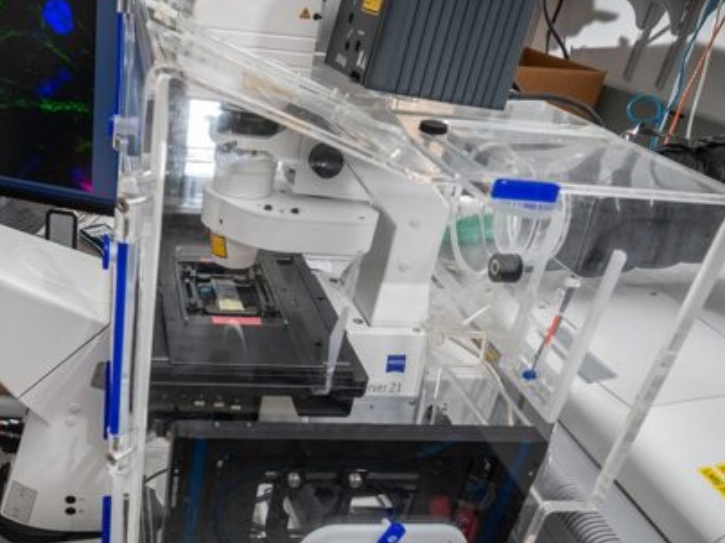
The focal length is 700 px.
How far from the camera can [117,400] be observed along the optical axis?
1.98 ft

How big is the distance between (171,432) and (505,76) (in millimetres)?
486

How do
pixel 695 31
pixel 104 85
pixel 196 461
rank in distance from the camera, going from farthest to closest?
pixel 695 31 > pixel 104 85 > pixel 196 461

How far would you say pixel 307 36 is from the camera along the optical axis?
2.63ft

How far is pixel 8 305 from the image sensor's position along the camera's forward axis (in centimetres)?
71

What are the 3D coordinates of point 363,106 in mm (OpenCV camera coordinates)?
(-7, -163, 755)

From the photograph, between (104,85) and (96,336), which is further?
(104,85)

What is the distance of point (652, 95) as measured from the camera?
2122 millimetres

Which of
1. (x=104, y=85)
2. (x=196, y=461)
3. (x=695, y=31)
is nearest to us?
(x=196, y=461)

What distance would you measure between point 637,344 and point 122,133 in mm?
708

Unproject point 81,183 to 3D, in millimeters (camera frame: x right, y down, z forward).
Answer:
(-518, -166, 1245)

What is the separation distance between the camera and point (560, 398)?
0.78m

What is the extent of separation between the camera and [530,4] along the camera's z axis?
0.76m

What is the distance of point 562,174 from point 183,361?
1.35ft

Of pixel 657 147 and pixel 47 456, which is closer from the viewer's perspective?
pixel 47 456

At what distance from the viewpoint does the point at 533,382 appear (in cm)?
86

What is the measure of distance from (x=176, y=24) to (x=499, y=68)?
1.09ft

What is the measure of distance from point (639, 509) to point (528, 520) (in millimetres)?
142

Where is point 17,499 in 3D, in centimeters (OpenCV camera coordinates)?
(-45, 29, 82)

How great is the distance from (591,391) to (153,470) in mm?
544

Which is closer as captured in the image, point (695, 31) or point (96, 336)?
point (96, 336)

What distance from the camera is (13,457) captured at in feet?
2.90

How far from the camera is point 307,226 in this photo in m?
0.74
